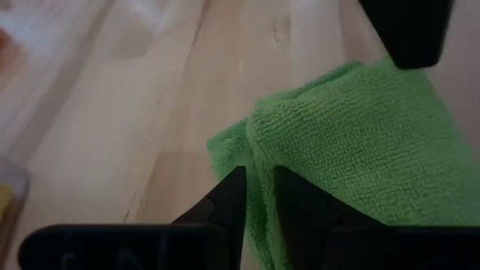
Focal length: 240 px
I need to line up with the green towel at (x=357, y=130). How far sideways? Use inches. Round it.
right by 2 in
